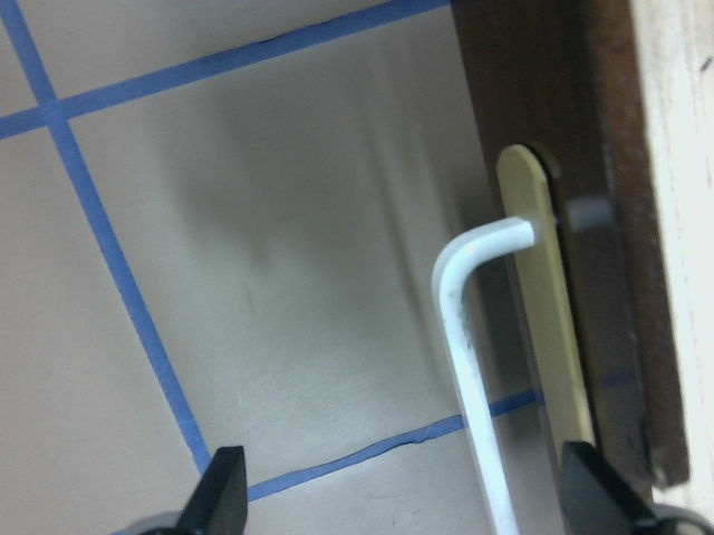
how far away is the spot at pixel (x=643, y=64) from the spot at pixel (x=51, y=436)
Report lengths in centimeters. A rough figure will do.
33 cm.
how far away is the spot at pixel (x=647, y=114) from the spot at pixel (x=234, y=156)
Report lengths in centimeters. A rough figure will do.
22 cm.
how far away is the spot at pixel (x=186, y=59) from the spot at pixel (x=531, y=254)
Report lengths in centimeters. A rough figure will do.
20 cm.
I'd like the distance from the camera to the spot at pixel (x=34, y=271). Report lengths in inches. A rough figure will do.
11 in.
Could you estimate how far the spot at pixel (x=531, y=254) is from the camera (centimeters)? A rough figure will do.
16 cm.
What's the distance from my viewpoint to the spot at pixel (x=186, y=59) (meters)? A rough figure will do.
0.26 m.
